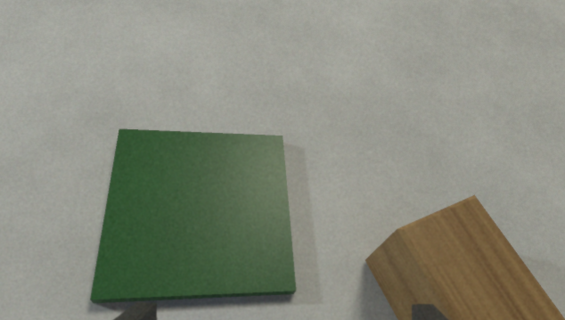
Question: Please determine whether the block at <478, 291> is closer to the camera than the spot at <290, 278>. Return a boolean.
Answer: True

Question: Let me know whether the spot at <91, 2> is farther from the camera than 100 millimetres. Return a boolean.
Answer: True

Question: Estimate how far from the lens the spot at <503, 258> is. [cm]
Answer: 13.8 centimetres

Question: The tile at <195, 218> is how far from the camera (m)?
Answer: 0.160 metres

